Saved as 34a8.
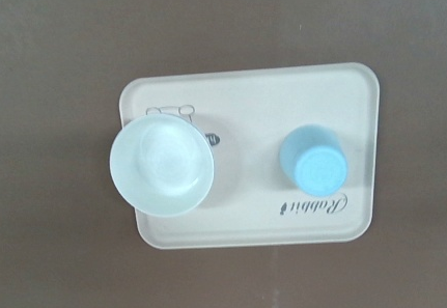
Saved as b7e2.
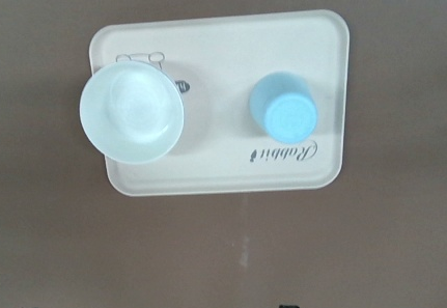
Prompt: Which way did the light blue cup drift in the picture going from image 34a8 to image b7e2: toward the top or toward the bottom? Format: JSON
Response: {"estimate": "toward the top"}

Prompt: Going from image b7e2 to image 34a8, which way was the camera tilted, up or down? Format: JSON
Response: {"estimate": "up"}

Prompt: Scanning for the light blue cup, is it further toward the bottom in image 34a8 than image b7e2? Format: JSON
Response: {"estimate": "yes"}

